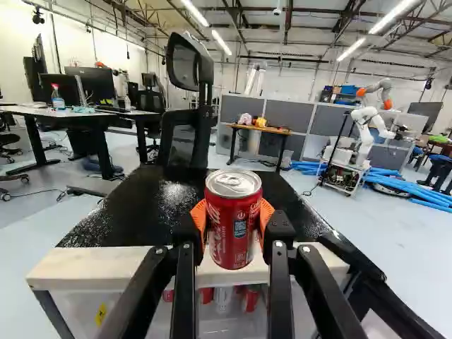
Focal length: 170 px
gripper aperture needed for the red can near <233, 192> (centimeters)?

4.4 centimeters

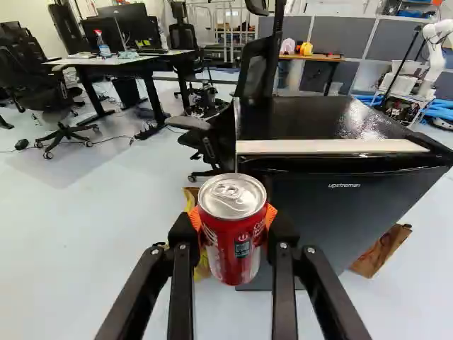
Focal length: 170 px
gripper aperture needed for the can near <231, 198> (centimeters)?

5.3 centimeters

